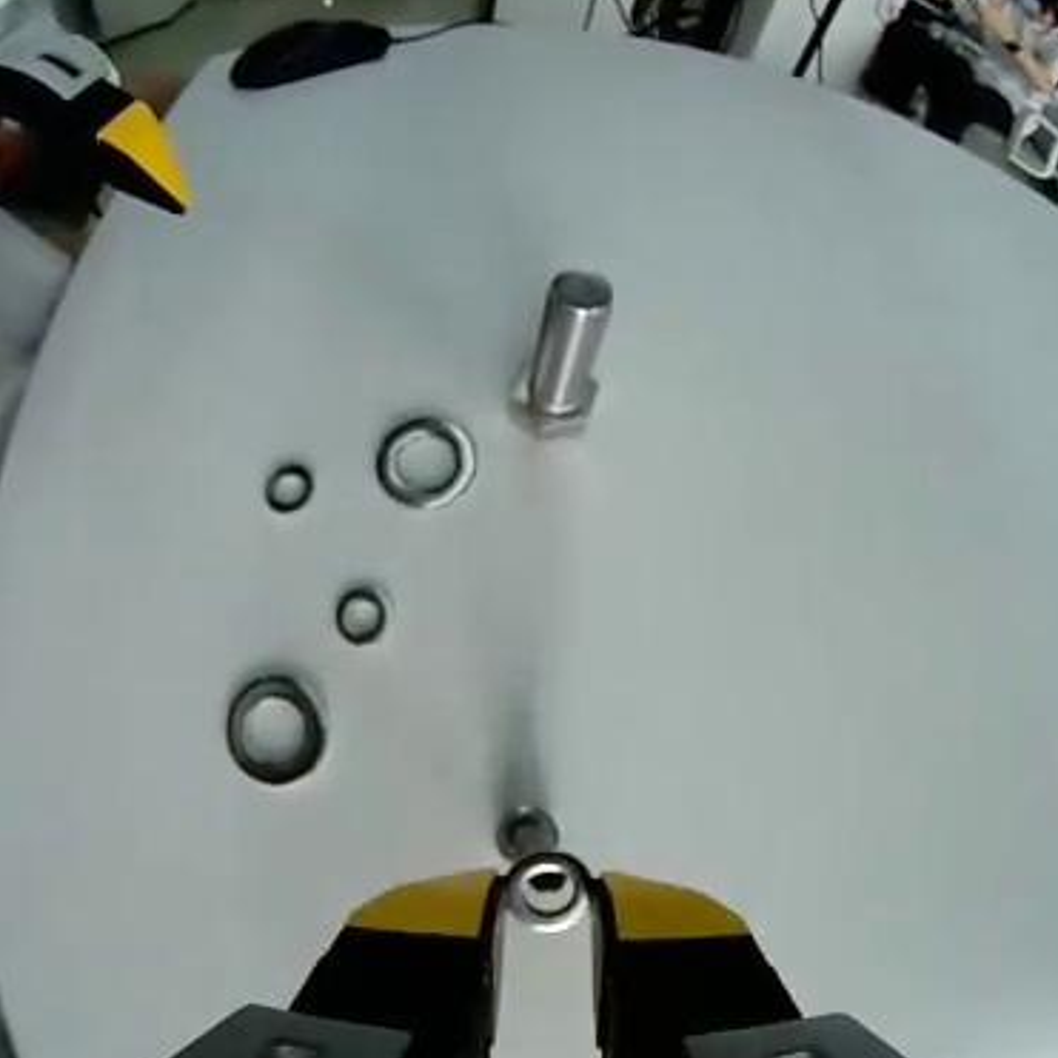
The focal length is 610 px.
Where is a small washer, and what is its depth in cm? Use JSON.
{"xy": [426, 429], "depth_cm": 21.0}
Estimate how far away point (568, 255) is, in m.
0.24
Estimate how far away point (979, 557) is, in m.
0.22
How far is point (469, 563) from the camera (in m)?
0.20
